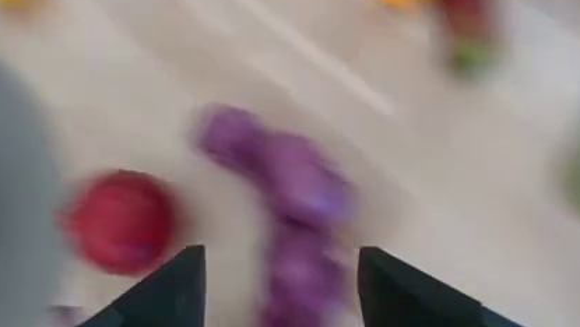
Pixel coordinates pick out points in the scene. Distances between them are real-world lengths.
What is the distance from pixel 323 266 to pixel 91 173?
0.231m

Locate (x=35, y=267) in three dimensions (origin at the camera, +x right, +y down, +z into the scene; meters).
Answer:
(-0.226, 0.092, 0.371)

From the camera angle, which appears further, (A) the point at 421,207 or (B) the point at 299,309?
(A) the point at 421,207

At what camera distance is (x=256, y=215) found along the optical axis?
0.354 meters

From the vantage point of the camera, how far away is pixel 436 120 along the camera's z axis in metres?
0.347

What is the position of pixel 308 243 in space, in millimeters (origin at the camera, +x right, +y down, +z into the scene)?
(10, 49, 270)

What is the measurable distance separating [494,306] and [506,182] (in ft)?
0.290

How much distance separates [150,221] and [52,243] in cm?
13.7

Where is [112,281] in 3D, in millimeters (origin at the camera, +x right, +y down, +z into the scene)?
(-151, 100, 362)

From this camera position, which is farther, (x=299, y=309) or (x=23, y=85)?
(x=23, y=85)

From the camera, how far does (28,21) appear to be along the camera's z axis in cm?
40.5

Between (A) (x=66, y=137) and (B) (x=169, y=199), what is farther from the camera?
(A) (x=66, y=137)

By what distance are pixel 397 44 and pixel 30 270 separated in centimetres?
36.5

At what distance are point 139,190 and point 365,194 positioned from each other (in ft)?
0.548

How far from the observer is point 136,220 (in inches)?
11.62

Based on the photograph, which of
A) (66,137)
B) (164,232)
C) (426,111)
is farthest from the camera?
(66,137)

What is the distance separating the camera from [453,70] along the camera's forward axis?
35.0cm

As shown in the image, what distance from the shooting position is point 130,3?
0.393 meters

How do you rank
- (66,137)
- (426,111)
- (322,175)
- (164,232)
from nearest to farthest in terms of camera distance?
(322,175) < (164,232) < (426,111) < (66,137)

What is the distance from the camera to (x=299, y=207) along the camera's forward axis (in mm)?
282

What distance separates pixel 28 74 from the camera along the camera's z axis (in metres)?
0.398

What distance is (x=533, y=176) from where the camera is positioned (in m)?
0.334

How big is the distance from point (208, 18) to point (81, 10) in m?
0.125
